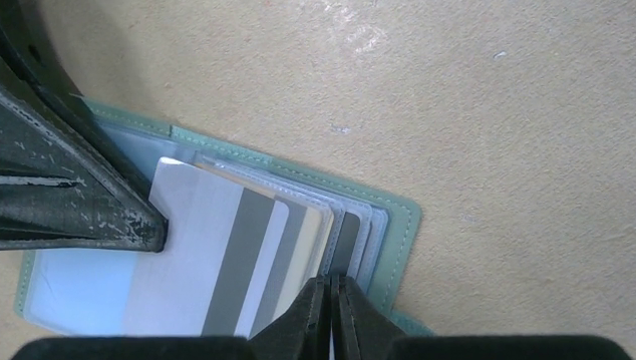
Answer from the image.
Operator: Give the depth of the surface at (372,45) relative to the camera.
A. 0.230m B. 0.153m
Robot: B.
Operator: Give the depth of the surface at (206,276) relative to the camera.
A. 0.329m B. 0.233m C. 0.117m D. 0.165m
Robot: D.
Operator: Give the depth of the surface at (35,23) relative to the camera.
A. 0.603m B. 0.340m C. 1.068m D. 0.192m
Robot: D.
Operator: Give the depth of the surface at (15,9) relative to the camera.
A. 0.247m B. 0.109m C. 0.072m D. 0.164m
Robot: D.
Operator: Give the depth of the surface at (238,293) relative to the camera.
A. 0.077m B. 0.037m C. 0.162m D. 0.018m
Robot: C.
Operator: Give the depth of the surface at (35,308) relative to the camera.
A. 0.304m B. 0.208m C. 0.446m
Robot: B.
